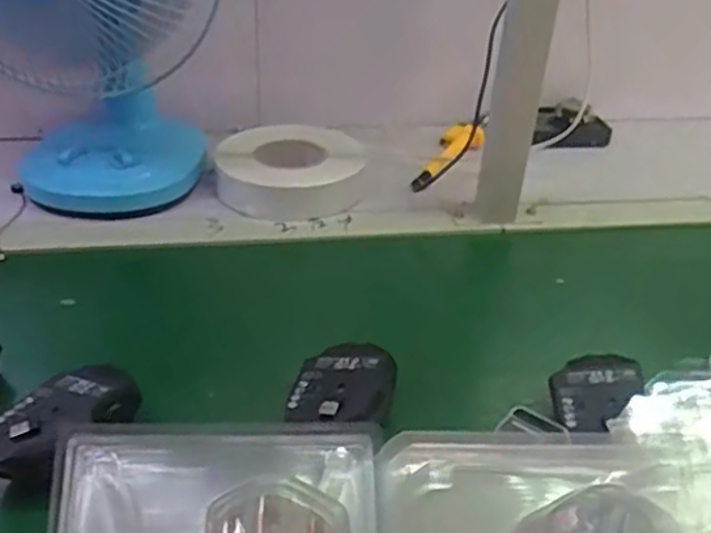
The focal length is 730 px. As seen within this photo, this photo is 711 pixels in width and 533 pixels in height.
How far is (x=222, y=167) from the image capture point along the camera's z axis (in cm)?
83.1

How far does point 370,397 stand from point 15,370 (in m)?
0.30

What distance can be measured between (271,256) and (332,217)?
3.46 inches

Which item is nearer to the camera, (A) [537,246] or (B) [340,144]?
(A) [537,246]

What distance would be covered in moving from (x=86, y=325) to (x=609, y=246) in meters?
0.52

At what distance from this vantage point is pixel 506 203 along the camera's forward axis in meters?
0.80

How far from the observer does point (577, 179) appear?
0.92m

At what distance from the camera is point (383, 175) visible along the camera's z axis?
2.765 feet

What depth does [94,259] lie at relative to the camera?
0.72m

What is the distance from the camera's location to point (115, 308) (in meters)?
0.66

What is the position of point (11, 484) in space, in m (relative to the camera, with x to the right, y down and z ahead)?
(-0.232, 0.147, 0.482)

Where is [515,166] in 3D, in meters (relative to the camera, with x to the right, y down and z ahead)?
(0.169, -0.106, 0.786)

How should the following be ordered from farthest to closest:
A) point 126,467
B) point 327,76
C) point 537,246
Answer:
point 327,76 → point 537,246 → point 126,467

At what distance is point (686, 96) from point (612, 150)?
18.8cm

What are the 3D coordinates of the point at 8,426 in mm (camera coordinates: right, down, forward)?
(-237, 109, 488)

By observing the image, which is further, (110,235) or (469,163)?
(469,163)

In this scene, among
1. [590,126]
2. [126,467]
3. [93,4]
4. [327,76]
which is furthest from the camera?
[327,76]

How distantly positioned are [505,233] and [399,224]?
0.11 metres

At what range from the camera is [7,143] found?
3.133 feet

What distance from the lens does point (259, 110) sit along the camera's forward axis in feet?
3.69

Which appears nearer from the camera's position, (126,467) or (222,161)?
(126,467)

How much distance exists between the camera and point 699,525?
1.251 ft

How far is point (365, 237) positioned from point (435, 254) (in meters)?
0.07
